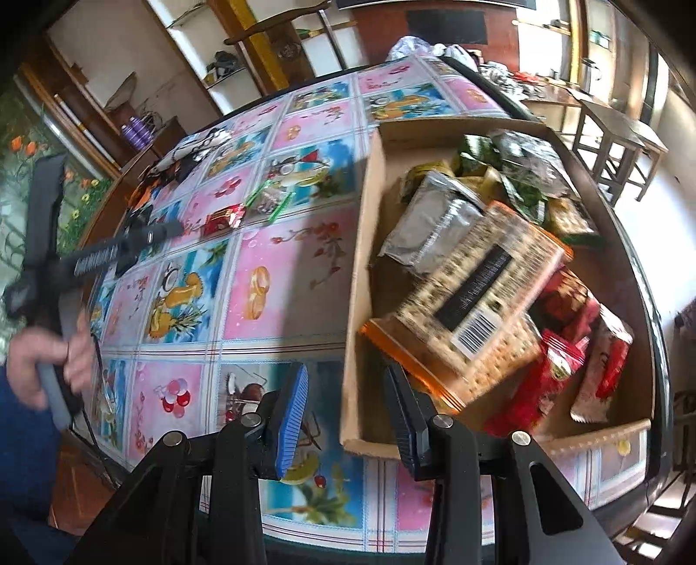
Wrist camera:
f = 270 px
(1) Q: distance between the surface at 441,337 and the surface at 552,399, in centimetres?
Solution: 8.1 centimetres
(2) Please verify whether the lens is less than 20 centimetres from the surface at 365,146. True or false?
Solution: false
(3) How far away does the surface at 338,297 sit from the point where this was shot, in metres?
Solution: 0.211 metres
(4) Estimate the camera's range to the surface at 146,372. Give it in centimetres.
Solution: 24.2 centimetres
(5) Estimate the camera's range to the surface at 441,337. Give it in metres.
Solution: 0.129 metres
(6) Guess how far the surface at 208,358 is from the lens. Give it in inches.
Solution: 8.7 inches
